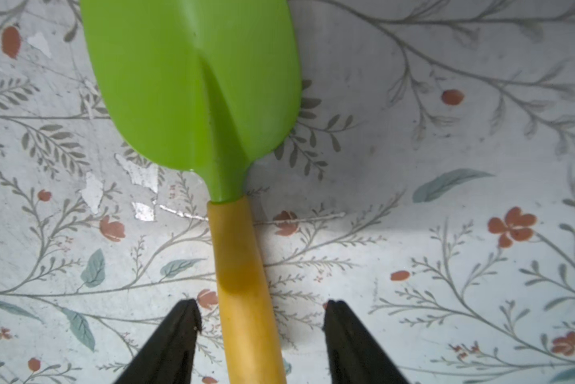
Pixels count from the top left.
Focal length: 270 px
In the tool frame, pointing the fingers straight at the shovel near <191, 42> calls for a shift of 2.6 cm left and 8.1 cm up.
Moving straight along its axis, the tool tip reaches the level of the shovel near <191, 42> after 3.9 cm.
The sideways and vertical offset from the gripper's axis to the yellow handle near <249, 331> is 0.6 cm left and 2.1 cm down.
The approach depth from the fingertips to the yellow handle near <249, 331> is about 0.8 cm.
